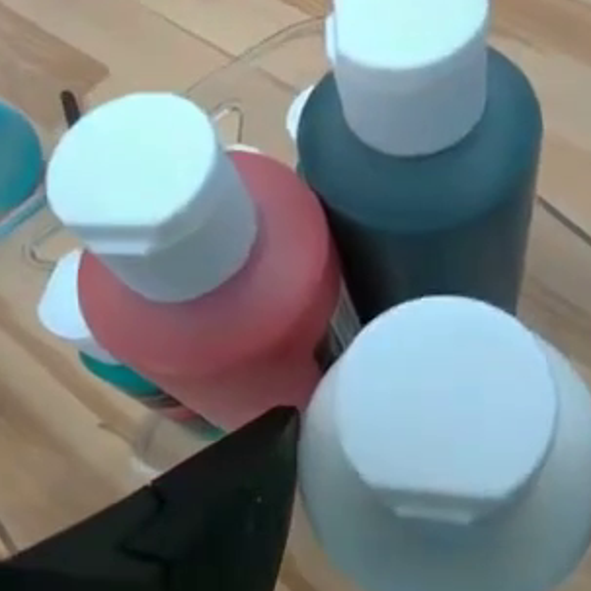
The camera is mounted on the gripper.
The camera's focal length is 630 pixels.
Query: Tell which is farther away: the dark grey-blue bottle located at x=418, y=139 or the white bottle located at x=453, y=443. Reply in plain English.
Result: Comparing the white bottle located at x=453, y=443 and the dark grey-blue bottle located at x=418, y=139, the more distant object is the dark grey-blue bottle.
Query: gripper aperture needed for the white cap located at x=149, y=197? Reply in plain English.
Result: The real-world width of the white cap located at x=149, y=197 is close to 34 millimetres.
